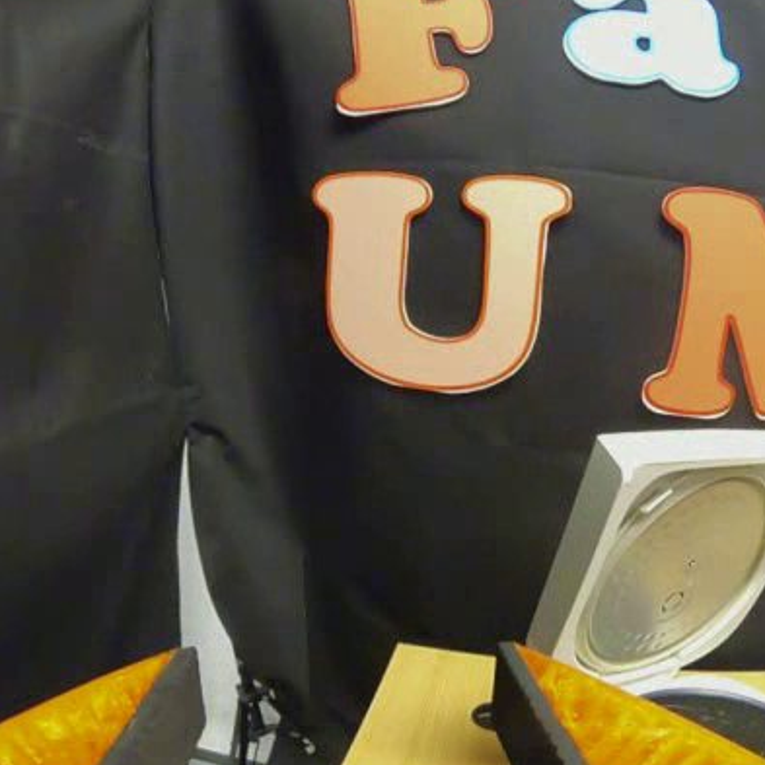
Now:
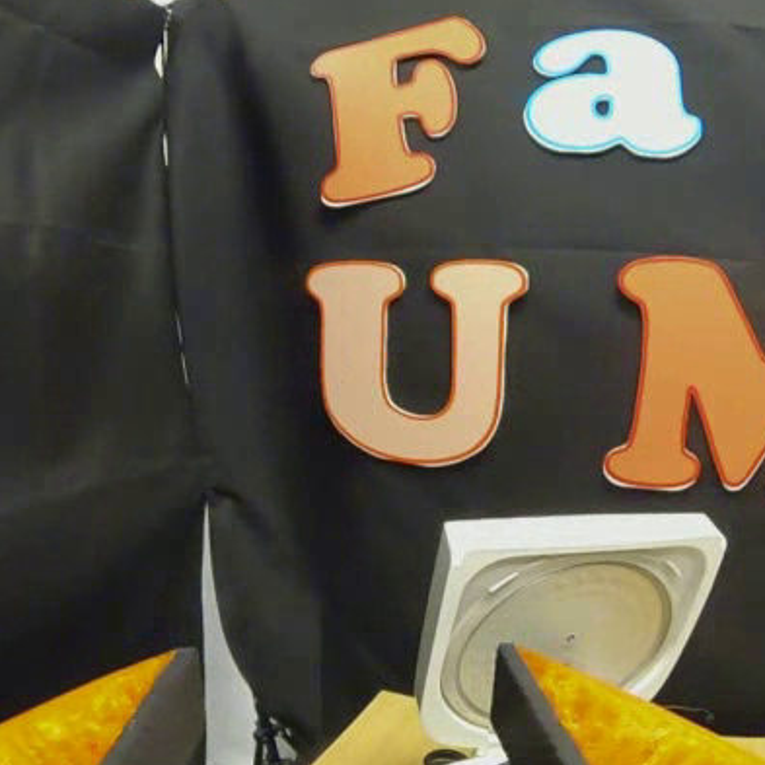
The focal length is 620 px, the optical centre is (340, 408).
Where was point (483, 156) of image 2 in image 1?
[517, 78]
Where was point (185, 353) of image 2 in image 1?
[164, 275]
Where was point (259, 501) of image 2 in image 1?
[244, 438]
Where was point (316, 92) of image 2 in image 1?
[332, 3]
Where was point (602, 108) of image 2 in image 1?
[643, 43]
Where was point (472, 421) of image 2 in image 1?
[504, 343]
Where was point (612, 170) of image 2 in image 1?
[651, 103]
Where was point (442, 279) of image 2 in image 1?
[476, 194]
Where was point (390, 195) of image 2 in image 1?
[417, 107]
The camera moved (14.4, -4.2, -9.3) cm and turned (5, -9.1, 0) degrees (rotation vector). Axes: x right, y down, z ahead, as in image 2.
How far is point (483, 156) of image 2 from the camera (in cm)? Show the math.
Match in image 1: (517, 78)
Lens distortion: too large to triangulate
Depth by eye ≈ 76.4 cm
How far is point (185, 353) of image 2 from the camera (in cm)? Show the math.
Match in image 1: (164, 275)
Lens distortion: too large to triangulate
Depth by eye ≈ 104.0 cm
